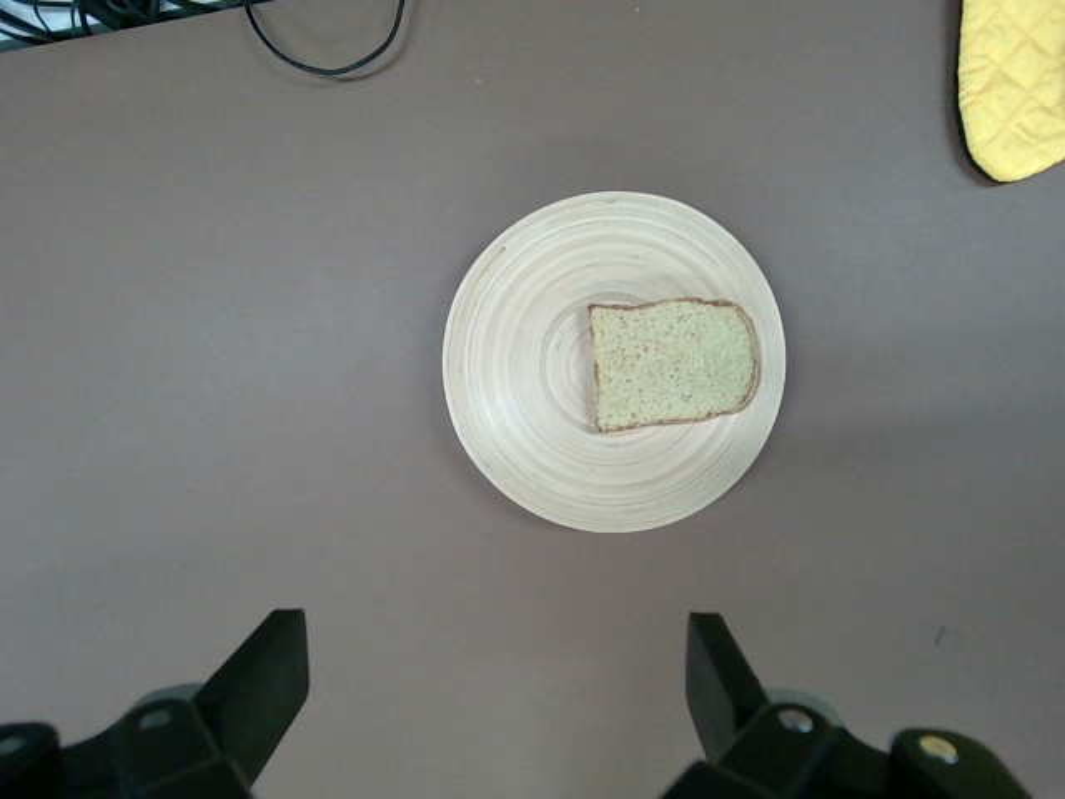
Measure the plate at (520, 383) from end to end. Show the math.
Physical size ≈ 30.2 cm
Edges: (443, 362), (784, 362)
Size in the image = 784 − 443 = 341 px
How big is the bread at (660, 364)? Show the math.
Physical size ≈ 14.3 cm
Edges: (594, 369), (758, 357)
Size in the image = √((758 − 594)² + (369 − 357)²) = 164 px
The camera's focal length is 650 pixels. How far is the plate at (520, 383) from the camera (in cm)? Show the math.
Distance from the camera = focal length × physical size / size in the image = 650 × 30.2 / 341 = 57.6 cm
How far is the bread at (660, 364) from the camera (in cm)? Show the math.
Distance from the camera = focal length × physical size / size in the image = 650 × 14.3 / 164 = 56.7 cm
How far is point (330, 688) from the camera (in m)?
0.66
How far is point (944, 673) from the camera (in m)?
0.62
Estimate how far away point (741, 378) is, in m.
0.56
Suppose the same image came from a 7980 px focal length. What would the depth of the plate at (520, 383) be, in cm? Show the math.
Distance from the camera = focal length × physical size / size in the image = 7980 × 30.2 / 341 = 706.7 cm
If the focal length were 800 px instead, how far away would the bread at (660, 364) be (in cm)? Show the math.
Distance from the camera = focal length × physical size / size in the image = 800 × 14.3 / 164 = 69.8 cm
